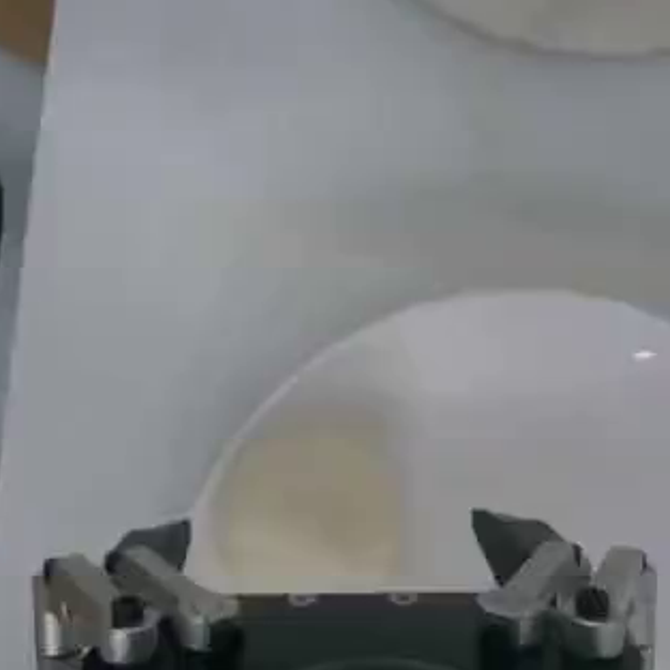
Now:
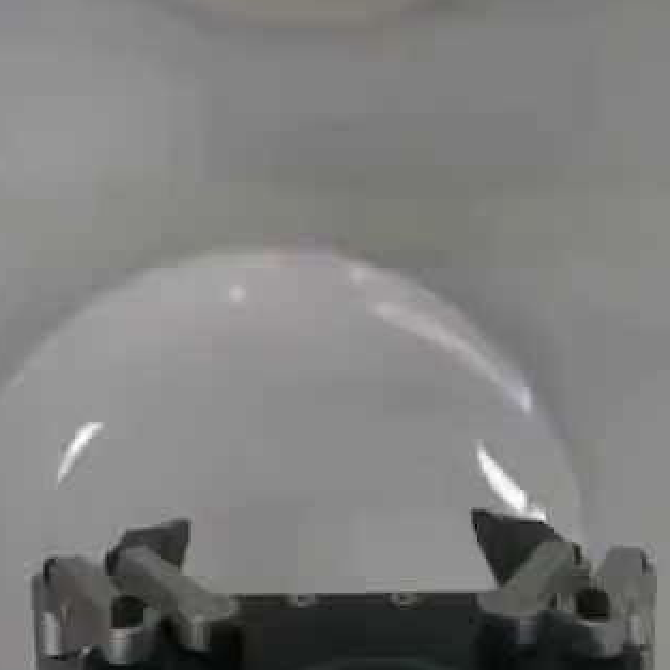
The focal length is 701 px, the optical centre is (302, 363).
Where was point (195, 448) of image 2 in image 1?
[434, 502]
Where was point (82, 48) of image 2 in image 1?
[336, 63]
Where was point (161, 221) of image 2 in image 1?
[409, 248]
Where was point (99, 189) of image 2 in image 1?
[345, 210]
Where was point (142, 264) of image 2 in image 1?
[385, 293]
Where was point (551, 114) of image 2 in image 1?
out of view
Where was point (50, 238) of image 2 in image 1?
[290, 259]
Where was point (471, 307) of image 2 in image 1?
out of view
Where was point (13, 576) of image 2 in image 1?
hidden
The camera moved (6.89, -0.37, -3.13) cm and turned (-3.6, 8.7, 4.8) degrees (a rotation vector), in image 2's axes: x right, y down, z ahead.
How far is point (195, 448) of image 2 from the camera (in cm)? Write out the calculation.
In image 1: (434, 502)
Lens distortion: small
Without the rotation = (434, 502) rotated by (3.6, -8.7, -4.8) degrees = (334, 448)
Parallax in x = 334 - 195 = 139 px
Pixels from centre = 334 - 302 = 32 px
Depth = (focal length · move right - pixels from centre · move ahead) / parallax = (701 · 6.89 - 32 · (-3.13)) / 139 = (4829.89 - (-100.16)) / 139 = 4930.05 / 139 = 35.5 cm
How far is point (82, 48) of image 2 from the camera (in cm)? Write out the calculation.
In image 1: (336, 63)
Lens distortion: small
Without the rotation = (336, 63) rotated by (3.6, -8.7, -4.8) degrees = (201, 10)
Parallax in x = 201 - 82 = 119 px
Pixels from centre = 201 - 302 = -101 px
Depth = (focal length · move right - pixels from centre · move ahead) / parallax = (701 · 6.89 - (-101) · (-3.13)) / 119 = (4829.89 - 316.13) / 119 = 4513.76 / 119 = 37.9 cm
